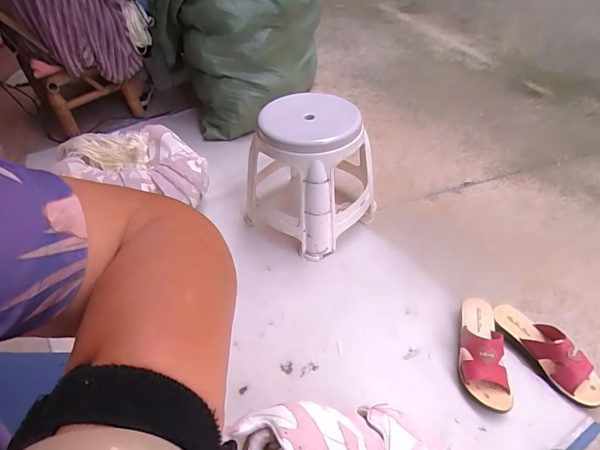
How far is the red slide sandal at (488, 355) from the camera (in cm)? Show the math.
Edges: (475, 298), (493, 410)
Real size ≈ 22.0 cm
Size in the image = √((493 − 475)² + (410 − 298)²) = 113 px
Focal length ≈ 390 px
Distance = focal length × real size / size in the image = 390 × 22.0 / 113 = 75.9 cm
